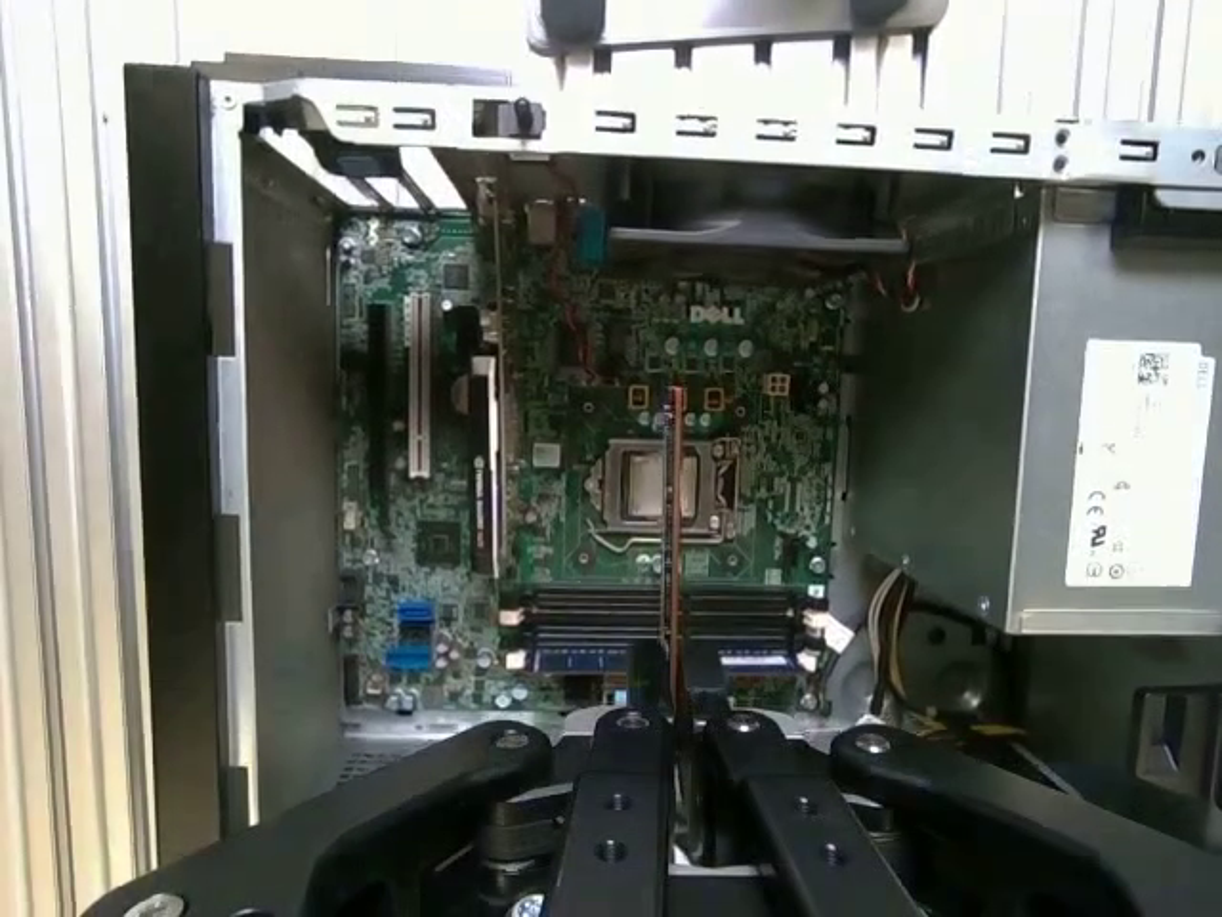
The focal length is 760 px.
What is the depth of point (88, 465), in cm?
37.2
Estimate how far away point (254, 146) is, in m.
0.21
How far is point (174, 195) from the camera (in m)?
0.20
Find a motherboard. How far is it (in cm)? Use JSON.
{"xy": [447, 478], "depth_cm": 37.0}
